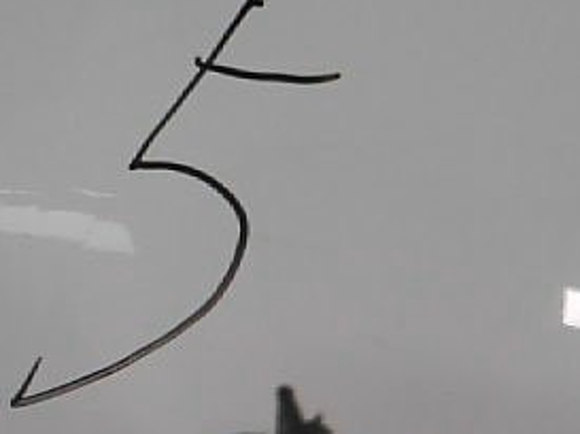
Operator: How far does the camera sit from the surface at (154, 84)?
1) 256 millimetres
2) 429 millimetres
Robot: 2)
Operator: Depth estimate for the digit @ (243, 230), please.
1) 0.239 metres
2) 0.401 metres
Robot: 2)
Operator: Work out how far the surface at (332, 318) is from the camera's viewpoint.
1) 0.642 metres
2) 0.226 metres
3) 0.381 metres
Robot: 3)
